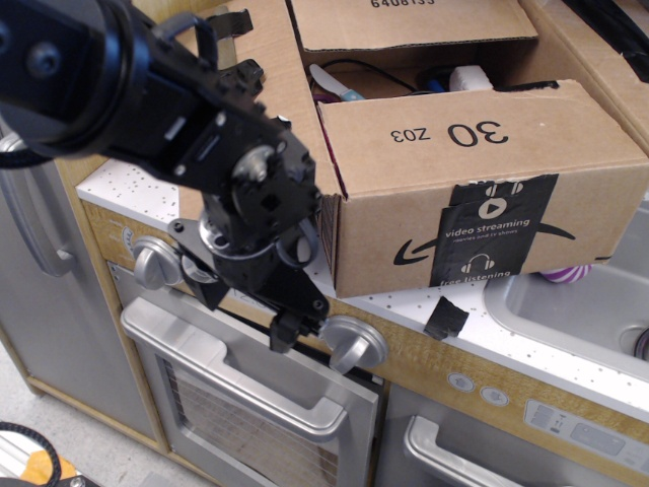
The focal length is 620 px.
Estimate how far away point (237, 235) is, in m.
0.27
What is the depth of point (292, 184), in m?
0.25
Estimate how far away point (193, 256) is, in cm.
34.9
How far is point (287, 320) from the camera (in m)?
0.33
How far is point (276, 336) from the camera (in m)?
0.35
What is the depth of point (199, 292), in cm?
36.9
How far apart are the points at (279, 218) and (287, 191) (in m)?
0.02
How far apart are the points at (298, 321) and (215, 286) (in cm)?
7.5
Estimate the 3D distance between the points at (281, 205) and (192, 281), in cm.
12.3
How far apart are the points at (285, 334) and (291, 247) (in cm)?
4.8
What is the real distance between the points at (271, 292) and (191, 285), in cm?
6.5
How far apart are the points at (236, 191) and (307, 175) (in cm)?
5.0
